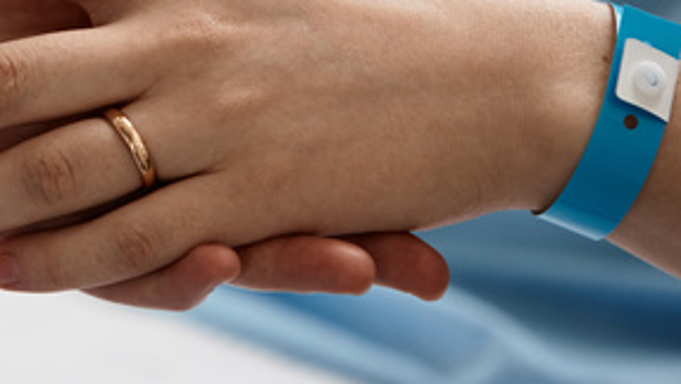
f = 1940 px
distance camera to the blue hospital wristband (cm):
44.2
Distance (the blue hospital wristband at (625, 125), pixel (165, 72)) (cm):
10.5
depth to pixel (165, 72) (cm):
45.1
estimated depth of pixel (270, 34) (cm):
45.4
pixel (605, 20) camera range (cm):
45.7
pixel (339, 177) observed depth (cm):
44.8
